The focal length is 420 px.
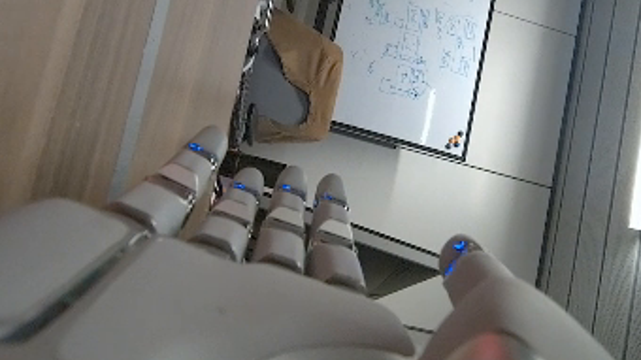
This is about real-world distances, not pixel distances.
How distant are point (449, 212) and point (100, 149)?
7.353 ft

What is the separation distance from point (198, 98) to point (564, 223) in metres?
2.290

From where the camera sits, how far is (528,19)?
231.3 centimetres

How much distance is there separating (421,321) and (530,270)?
68.4 centimetres

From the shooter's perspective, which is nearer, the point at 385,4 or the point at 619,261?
the point at 619,261

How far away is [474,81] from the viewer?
2039mm

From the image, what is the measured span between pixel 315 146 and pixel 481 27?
1045 millimetres

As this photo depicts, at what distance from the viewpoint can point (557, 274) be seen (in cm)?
212.0

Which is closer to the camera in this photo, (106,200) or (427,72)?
(106,200)

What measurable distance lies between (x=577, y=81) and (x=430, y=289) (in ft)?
4.540

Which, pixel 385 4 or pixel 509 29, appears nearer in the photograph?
pixel 385 4

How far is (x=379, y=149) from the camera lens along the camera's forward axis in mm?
2297

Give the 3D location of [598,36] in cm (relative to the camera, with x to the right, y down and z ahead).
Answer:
(153.8, -73.1, 213.7)

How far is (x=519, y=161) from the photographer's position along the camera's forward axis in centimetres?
229.4

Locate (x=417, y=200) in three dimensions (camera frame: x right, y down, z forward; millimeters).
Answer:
(552, 106, 2295)

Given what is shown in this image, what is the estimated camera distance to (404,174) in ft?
7.532

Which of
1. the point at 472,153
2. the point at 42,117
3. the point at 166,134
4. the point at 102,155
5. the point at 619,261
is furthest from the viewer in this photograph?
the point at 472,153

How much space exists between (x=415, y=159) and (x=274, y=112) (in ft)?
2.973

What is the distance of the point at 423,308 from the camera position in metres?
2.292

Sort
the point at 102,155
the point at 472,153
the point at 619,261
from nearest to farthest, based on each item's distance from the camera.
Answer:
1. the point at 102,155
2. the point at 619,261
3. the point at 472,153

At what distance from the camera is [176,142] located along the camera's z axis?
335 mm

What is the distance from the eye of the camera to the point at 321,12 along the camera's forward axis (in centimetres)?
201.6

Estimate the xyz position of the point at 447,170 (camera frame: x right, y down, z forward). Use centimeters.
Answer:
(72.7, -5.0, 229.5)
